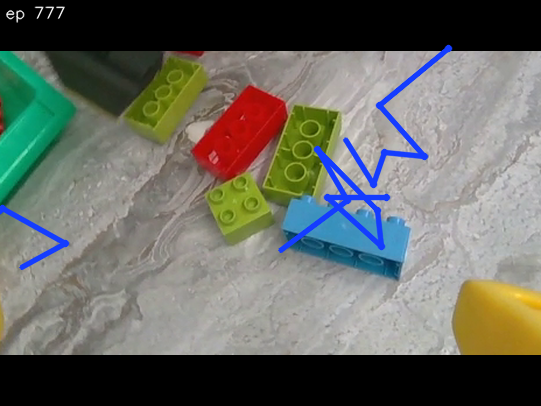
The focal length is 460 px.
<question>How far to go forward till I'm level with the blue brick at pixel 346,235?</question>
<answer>4.8 inches</answer>
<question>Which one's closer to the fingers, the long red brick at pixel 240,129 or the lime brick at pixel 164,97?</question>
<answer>the long red brick</answer>
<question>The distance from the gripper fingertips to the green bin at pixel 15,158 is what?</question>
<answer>10.7 inches</answer>
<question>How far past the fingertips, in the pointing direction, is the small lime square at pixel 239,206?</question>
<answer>6.4 inches</answer>
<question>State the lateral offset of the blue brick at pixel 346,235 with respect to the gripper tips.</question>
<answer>2.5 inches to the right</answer>
